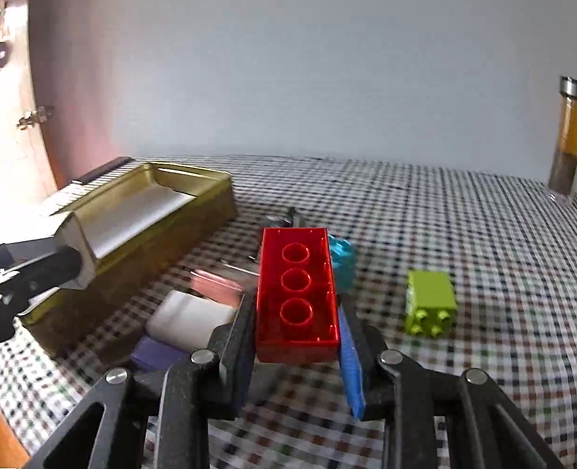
1. Can you tell me whether the spot at pixel [182, 460] or the copper-coloured case at [216, 287] is closer to the camera?
the spot at pixel [182, 460]
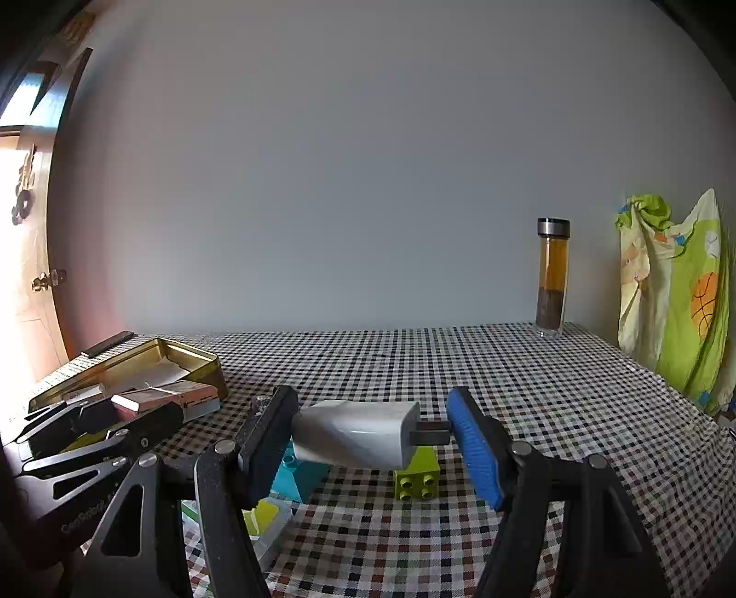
2. Can you tell me whether the spot at pixel [300, 307] or the white plug charger at [356, 433] is closer to the camera?
the white plug charger at [356, 433]
